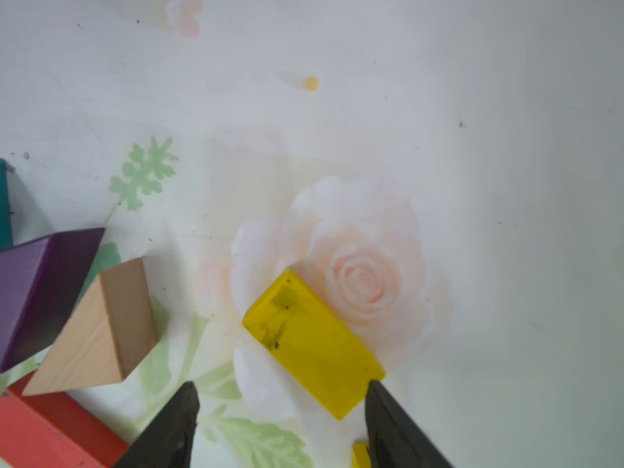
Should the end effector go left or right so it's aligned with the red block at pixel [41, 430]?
left
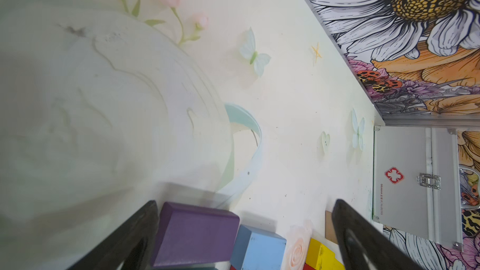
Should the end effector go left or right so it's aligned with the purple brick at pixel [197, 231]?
left
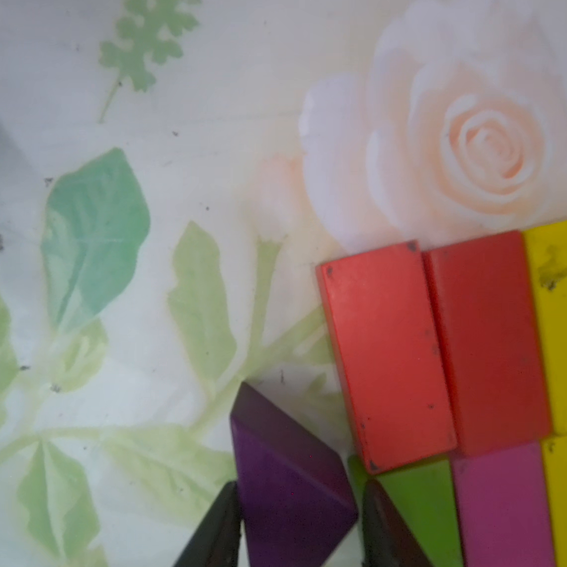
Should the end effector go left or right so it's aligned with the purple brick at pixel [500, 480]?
right
